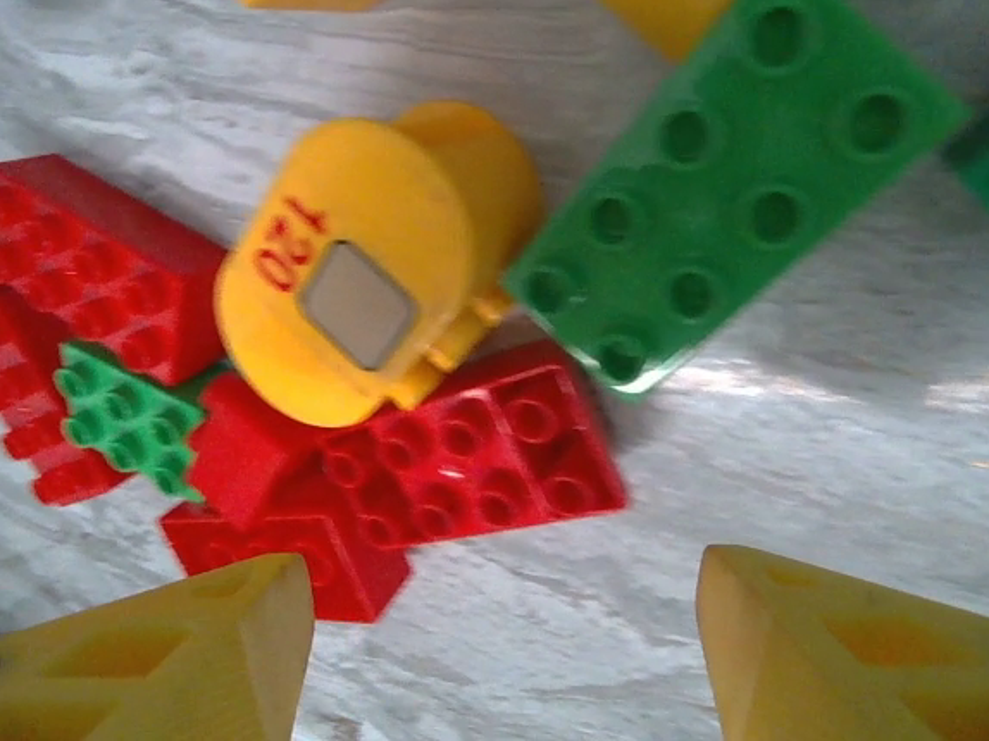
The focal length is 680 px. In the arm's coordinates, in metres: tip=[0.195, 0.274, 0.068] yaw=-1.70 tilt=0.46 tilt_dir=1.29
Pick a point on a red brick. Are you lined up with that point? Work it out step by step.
Red brick: pixel (464, 474)
Going straight down, the gripper lands at: (597, 445)
Gap right in the picture ≈ -0.026 m
Gap up in the picture ≈ -0.010 m
Picture right, in the arm's axes = (cos(yaw), sin(yaw)) = (cos(-1.70), sin(-1.70)) = (-0.129, -0.992)
Picture up, in the arm's axes = (-sin(yaw), cos(yaw)) = (0.992, -0.129)
Move = gap right × picture right + gap up × picture up = -0.026 × (-0.129, -0.992) + (-0.010) × (0.992, -0.129) = (-0.007, 0.027) m
Target = tip + move = (0.195, 0.274) + (-0.007, 0.027) = (0.188, 0.301) m
Distance to move = √((-0.007)² + 0.027²) = 0.028 m
Lined up (within 0.02 m)? 0.028 ≥ 0.02, so no
